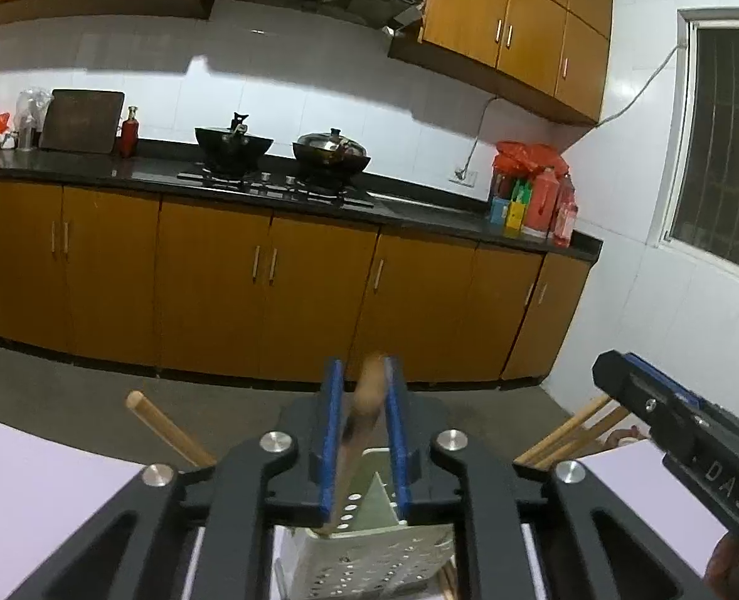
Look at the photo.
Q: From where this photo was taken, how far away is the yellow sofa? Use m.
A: I can't tell, because I don't see any yellow sofa.
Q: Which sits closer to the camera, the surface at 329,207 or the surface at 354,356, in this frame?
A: The surface at 329,207.
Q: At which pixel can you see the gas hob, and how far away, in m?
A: 275,181, 1.38 meters
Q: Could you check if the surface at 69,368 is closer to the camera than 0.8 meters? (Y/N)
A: N.
